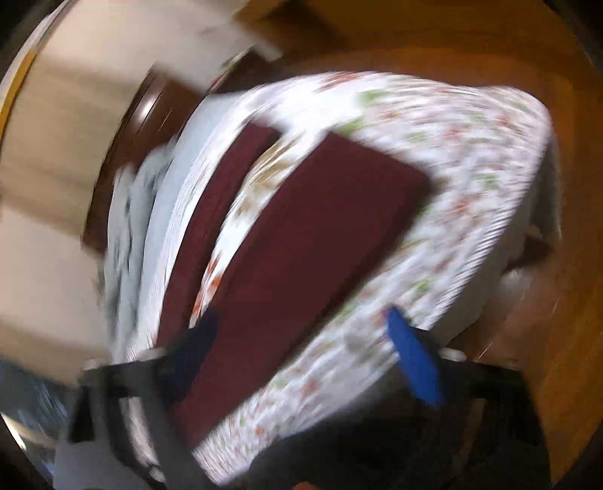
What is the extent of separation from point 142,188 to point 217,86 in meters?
0.966

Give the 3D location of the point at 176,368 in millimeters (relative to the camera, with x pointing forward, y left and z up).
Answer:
(69, 46, -44)

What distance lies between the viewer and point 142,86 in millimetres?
1270

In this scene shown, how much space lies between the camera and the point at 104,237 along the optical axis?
1721 mm

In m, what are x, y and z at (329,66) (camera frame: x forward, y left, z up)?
(1.298, -0.197, 1.310)

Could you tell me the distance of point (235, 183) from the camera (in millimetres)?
341

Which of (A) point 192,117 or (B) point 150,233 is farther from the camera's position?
(A) point 192,117

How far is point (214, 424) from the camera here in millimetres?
262

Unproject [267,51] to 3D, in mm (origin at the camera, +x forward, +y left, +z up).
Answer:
(1658, 340, 1939)

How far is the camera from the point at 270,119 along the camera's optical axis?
331mm

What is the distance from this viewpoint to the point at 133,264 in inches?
44.86

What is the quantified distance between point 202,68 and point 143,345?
216.8 cm

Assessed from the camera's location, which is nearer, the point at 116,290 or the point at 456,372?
the point at 456,372

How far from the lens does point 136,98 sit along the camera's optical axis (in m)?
1.301

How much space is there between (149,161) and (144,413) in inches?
74.13

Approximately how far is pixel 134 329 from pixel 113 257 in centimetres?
53.7

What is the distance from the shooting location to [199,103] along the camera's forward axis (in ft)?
5.189

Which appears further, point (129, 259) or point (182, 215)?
point (129, 259)

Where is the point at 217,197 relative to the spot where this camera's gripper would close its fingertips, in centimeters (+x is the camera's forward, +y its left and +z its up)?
(23.4, 14.0, 12.2)

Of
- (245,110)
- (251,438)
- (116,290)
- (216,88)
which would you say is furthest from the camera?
(216,88)

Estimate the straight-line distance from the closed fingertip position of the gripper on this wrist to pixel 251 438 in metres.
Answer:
0.219

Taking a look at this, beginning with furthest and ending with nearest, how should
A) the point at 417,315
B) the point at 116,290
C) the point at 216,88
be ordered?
the point at 216,88 → the point at 116,290 → the point at 417,315

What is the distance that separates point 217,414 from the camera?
257 mm

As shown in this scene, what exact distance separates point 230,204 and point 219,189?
0.054 meters

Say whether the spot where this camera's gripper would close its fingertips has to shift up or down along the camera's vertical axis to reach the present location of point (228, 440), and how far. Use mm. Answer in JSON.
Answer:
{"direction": "down", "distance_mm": 238}

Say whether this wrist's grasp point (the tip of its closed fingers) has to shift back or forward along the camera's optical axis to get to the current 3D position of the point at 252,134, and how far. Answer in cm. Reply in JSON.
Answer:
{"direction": "forward", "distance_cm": 22.4}

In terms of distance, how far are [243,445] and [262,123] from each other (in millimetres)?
483
